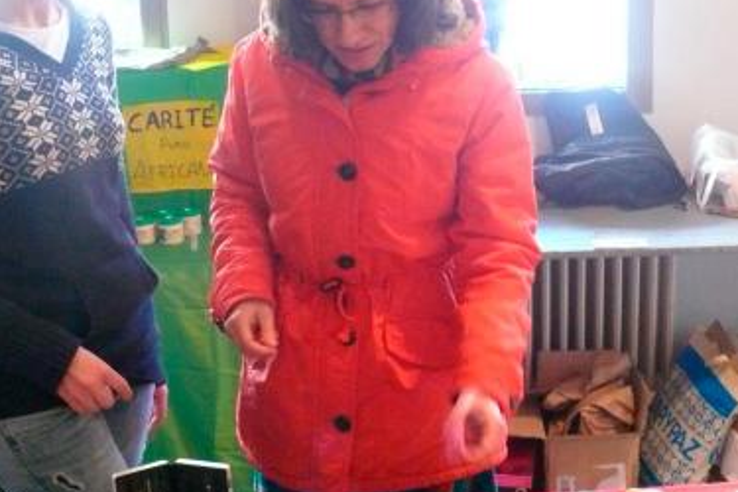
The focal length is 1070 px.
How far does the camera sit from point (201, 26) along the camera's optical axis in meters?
2.83

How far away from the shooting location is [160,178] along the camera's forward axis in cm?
252

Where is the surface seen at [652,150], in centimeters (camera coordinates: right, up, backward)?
(73, 24, -271)

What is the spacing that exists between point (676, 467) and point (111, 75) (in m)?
1.72

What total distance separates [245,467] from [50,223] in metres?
1.27

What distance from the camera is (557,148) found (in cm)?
286

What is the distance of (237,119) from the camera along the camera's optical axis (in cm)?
136

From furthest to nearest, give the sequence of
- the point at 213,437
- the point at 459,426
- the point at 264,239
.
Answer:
the point at 213,437 > the point at 264,239 > the point at 459,426

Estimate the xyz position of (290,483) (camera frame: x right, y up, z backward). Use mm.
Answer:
(-97, -295, -1357)

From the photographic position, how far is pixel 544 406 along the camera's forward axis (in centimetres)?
267

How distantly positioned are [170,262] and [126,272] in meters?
0.98

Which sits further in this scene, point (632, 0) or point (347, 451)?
point (632, 0)

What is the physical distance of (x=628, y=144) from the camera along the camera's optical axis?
9.00 feet

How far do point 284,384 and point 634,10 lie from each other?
6.22 ft

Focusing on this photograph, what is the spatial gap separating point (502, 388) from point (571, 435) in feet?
4.83

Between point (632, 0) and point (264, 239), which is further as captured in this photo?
point (632, 0)

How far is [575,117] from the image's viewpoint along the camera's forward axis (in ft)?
9.35

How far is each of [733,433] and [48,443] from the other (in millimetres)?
1748

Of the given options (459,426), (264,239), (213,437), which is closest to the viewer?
(459,426)

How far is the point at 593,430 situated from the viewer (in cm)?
258

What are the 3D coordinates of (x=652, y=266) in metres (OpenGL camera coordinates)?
(0.74, -0.05, -2.78)

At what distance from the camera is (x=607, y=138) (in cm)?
279

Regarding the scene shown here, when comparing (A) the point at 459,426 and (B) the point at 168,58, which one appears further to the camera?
(B) the point at 168,58
